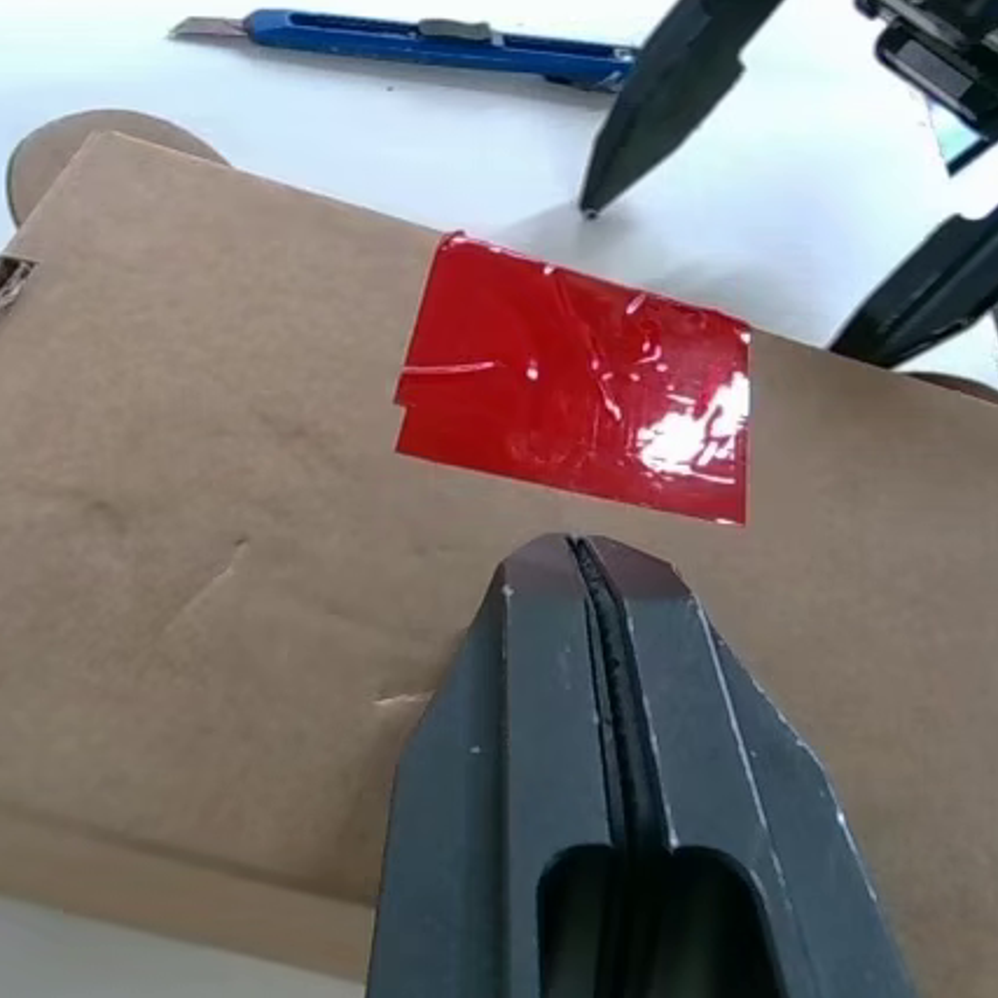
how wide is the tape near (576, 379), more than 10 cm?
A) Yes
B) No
B) No

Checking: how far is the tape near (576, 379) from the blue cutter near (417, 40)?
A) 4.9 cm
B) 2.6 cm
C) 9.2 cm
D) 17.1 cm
D) 17.1 cm

